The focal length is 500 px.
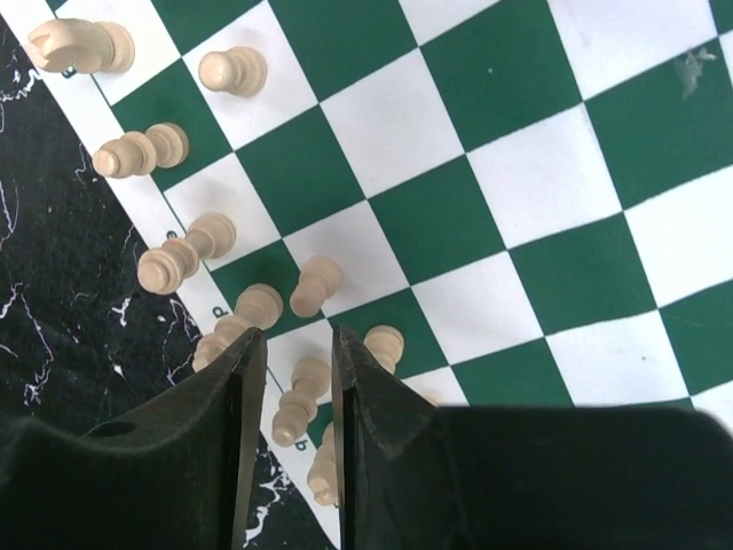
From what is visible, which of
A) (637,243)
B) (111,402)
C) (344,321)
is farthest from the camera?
(111,402)

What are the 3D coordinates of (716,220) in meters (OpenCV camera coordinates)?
(0.109, -0.017, 0.164)

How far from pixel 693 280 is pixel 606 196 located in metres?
0.041

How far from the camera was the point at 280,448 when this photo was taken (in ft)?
0.761

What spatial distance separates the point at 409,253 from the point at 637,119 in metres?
0.081

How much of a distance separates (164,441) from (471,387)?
0.159m

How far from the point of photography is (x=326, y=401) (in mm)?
217

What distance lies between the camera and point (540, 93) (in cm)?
15.8

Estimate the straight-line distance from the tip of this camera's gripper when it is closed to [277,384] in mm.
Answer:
79

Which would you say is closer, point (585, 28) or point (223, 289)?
point (585, 28)

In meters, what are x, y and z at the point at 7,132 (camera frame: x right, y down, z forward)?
(-0.150, -0.060, 0.194)

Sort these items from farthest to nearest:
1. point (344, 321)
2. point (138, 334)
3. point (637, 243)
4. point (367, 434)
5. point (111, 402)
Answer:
point (111, 402) > point (138, 334) > point (344, 321) > point (637, 243) > point (367, 434)

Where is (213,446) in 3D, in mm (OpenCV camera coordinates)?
(-25, 27, 77)

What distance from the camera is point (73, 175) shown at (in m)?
0.197

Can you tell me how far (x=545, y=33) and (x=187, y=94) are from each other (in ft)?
0.394

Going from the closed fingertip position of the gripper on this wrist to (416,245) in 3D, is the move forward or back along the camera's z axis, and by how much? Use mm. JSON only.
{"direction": "forward", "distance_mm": 36}

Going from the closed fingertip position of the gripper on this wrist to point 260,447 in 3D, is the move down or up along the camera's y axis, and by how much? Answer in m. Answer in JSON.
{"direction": "down", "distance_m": 0.064}

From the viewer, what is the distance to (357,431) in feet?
0.250

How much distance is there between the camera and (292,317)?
0.204 metres

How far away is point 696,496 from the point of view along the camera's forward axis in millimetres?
32

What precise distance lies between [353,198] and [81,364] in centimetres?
16.6

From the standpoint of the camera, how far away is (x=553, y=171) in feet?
0.544

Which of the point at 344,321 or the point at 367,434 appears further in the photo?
the point at 344,321

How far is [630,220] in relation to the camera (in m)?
0.168

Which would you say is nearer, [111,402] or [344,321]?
[344,321]

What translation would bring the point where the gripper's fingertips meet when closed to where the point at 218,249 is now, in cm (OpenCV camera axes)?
(-3.5, -2.9, 3.7)

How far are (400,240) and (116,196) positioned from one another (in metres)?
0.118
